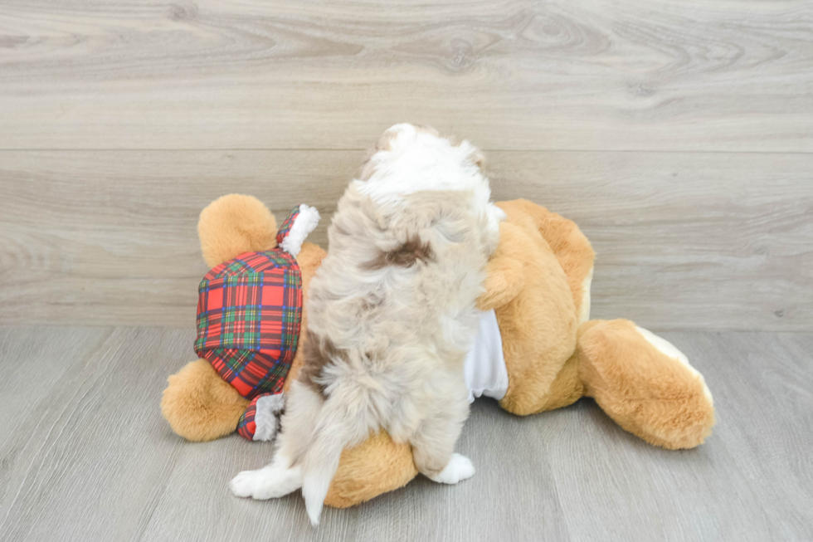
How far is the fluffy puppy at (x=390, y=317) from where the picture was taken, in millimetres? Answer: The fluffy puppy at (x=390, y=317) sits about 486 mm away.
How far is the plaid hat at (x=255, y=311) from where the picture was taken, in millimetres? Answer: The plaid hat at (x=255, y=311) sits about 573 mm away.
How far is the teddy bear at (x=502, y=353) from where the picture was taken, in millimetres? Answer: The teddy bear at (x=502, y=353) sits about 574 mm away.
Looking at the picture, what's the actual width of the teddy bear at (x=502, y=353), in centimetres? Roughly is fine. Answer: Best guess: 25 cm.
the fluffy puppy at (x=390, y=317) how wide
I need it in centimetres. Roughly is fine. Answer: The fluffy puppy at (x=390, y=317): about 12 cm.
